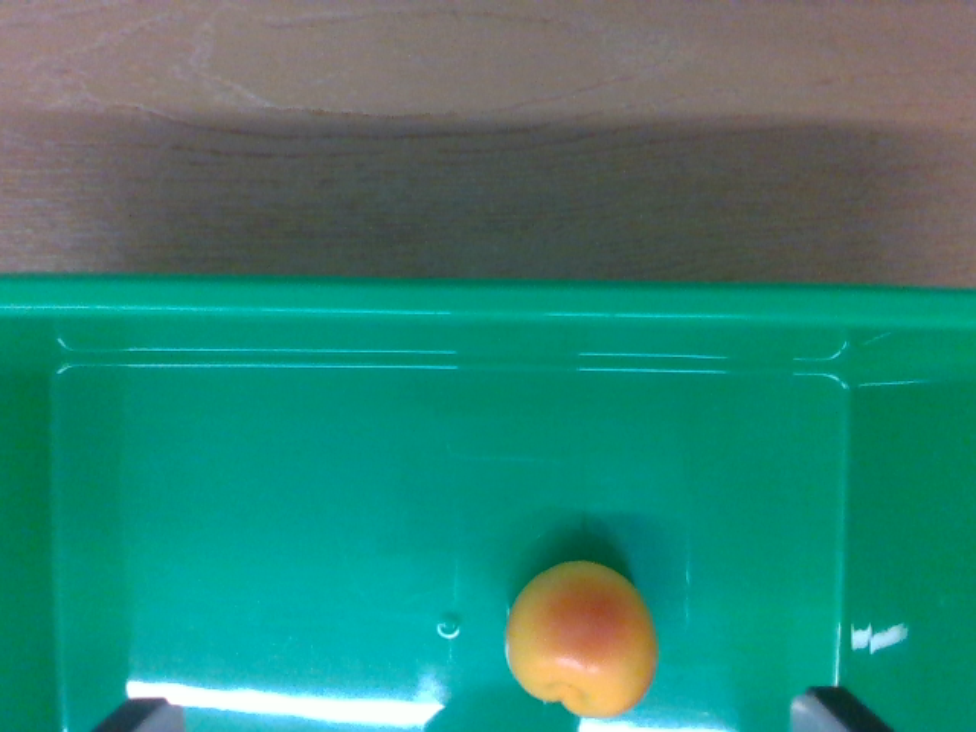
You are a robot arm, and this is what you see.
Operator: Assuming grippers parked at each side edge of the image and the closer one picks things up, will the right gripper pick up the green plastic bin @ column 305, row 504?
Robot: no
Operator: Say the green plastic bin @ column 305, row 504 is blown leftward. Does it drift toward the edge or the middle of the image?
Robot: the edge
